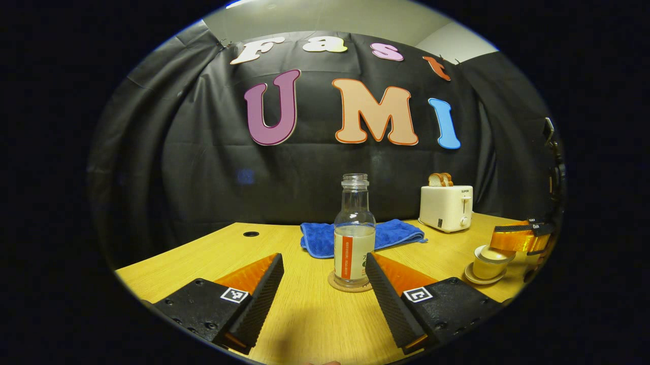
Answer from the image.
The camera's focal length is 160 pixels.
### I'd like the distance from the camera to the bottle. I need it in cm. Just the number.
19.1

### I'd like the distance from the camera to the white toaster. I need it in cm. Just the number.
39.6

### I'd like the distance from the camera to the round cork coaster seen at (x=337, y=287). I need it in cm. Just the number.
19.7

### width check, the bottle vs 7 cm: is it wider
No

